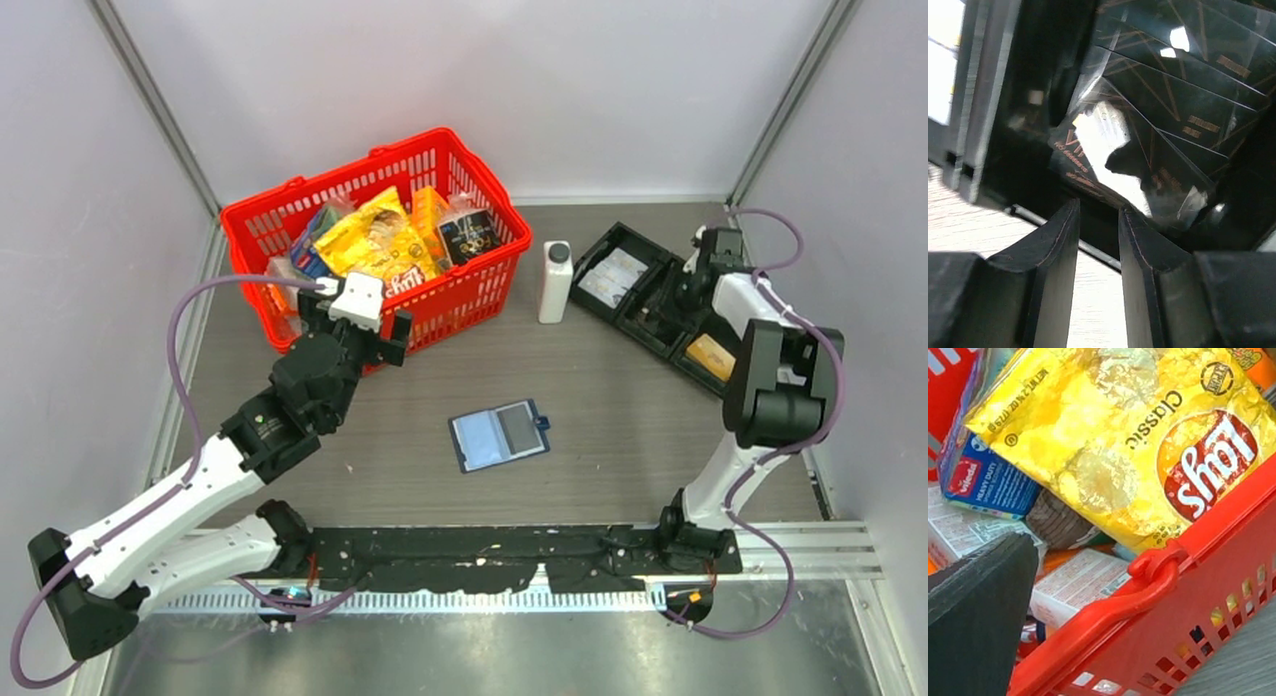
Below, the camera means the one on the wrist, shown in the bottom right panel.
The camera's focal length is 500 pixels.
the yellow chip bag @ <1137, 410> distance to camera (inches) ... 13.9
line length the spot at <1158, 468> to the yellow chip bag @ <1137, 410> (inches) ... 1.8
depth reading for the spot at <1236, 615> (inches) ... 14.9
estimated depth of the spot at <1157, 470> (inches) ... 13.7
the spot at <1157, 470>–the spot at <1041, 665> distance (inches) ... 7.2
the spot at <1168, 528> distance from viewpoint (inches) ... 13.4
